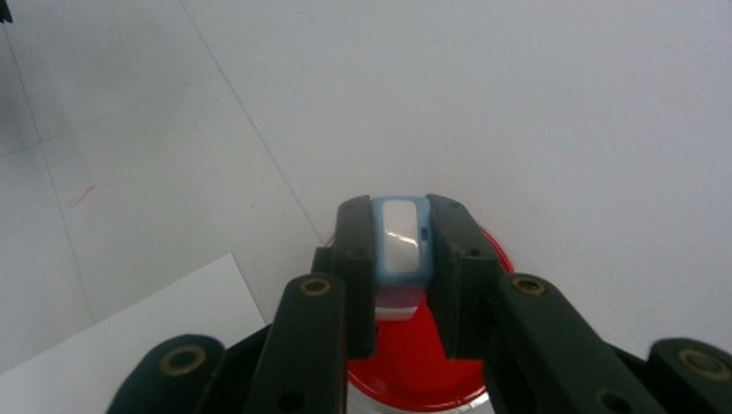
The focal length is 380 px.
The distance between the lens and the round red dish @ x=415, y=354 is 0.130 metres.
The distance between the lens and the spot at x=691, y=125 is 0.192 metres.
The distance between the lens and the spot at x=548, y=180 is 0.176 metres.
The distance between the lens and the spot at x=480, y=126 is 0.188 metres.
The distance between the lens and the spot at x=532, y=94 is 0.198 metres.
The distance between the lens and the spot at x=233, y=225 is 0.162 metres.
